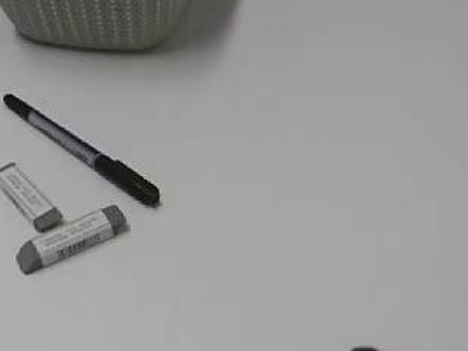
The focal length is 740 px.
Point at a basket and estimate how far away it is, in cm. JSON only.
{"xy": [125, 3], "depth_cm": 49.1}
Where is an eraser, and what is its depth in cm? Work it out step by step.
Position in the image: (94, 228)
Edges: (19, 262), (123, 216)
Size in pixels = √((123 − 19)² + (262 − 216)²) = 114 px
True size ≈ 6.4 cm
Distance from the camera = focal length × true size / size in pixels = 740 × 6.4 / 114 = 41.5 cm
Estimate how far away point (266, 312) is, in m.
0.40
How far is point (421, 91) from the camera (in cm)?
50.2
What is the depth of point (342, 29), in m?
0.54
